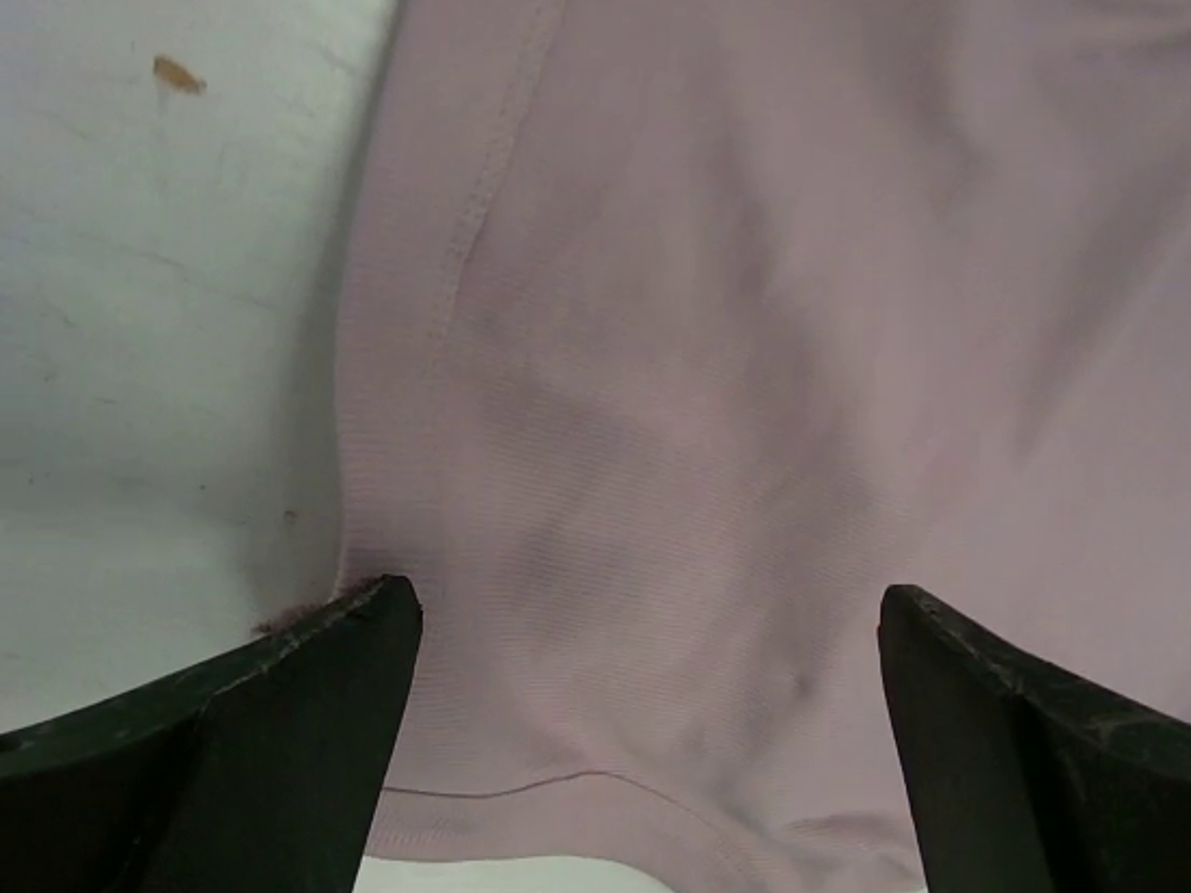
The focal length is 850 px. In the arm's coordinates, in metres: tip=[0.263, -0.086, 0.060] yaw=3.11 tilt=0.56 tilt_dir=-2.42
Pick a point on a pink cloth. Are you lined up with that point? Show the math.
Pink cloth: pixel (769, 303)
Where the gripper would land: (558, 481)
Gap right in the image ≈ 0.050 m
Gap up in the image ≈ 0.035 m
Image right, in the arm's axes = (cos(yaw), sin(yaw)) = (cos(3.11), sin(3.11)) = (-1.000, 0.032)
Image up, in the arm's axes = (-sin(yaw), cos(yaw)) = (-0.032, -1.000)
Move = gap right × image right + gap up × image up = 0.050 × (-1.000, 0.032) + 0.035 × (-0.032, -1.000) = (-0.051, -0.033) m
Goal = tip + move = (0.263, -0.086) + (-0.051, -0.033) = (0.212, -0.119) m
Length of the move = √((-0.051)² + (-0.033)²) = 0.061 m
Lined up (within 0.02 m)? 0.061 ≥ 0.02, so no
